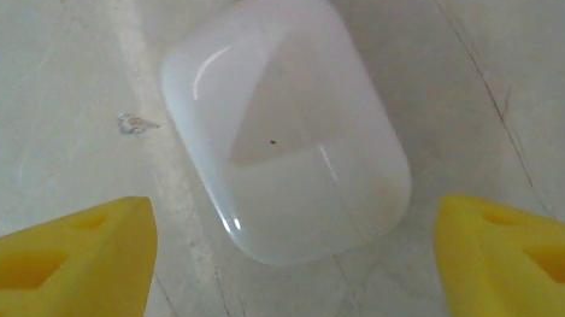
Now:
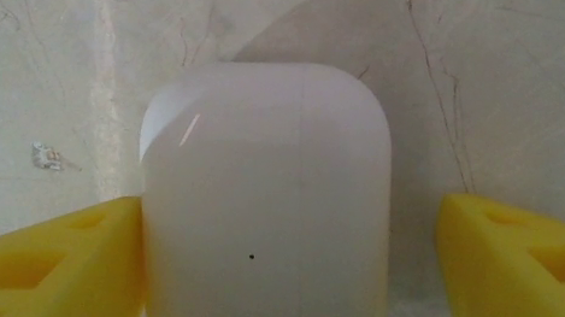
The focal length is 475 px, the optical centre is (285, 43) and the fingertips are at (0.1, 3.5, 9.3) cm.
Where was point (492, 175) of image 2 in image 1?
[489, 39]
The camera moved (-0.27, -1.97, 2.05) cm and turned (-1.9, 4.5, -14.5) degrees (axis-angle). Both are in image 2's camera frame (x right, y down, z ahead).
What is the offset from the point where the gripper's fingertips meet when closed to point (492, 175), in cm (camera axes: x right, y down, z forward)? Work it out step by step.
In image 1: (489, 39)
Lens distortion: small
Corrected for the turn = (489, 39) rotated by (1.9, -4.5, 14.5) degrees = (443, 69)
Disparity in y = 69 - 175 = -106 px
Pixels from centre = 69 - 43 = 26 px
Depth = (focal length × move down - pixels from centre × move ahead) / disparity = (475 × (-1.97) - 26 × 2.05) / (-106) = (-935.75 - 53.3) / (-106) = -989.05 / (-106) = 9.3 cm
Right of the camera = (x - centre x) × depth / focal length = (492 - 285) × 9.3 / 475 = 4.1 cm
Down from the camera = (y - centre y) × depth / focal length = (175 - 43) × 9.3 / 475 = 2.6 cm
Offset = (right, down, depth) - fingertips = (4.1, 2.6, 9.3) - (0.1, 3.5, 9.3) = (4.0, -0.9, 0.0) cm
If I closed now, would that point be between the fingertips? maybe
